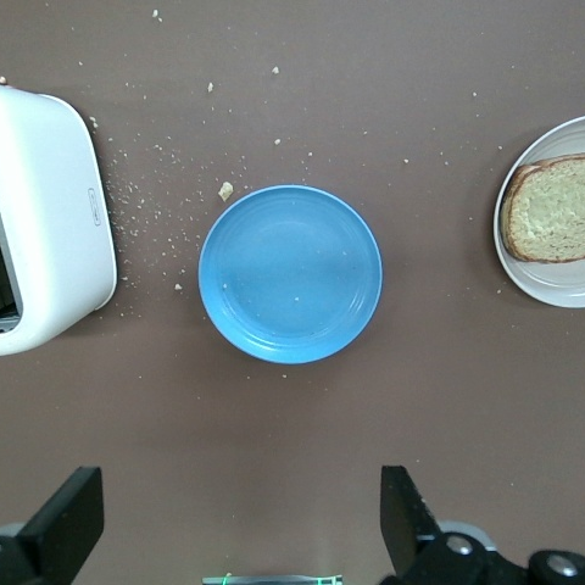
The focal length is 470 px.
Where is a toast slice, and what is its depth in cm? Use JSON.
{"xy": [570, 207], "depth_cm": 48.1}
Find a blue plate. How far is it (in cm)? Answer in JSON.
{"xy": [289, 267], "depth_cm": 52.7}
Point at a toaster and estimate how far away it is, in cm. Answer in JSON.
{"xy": [5, 157], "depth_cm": 35.5}
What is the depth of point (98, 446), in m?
0.605
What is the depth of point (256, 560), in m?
0.646
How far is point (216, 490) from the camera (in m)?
0.617
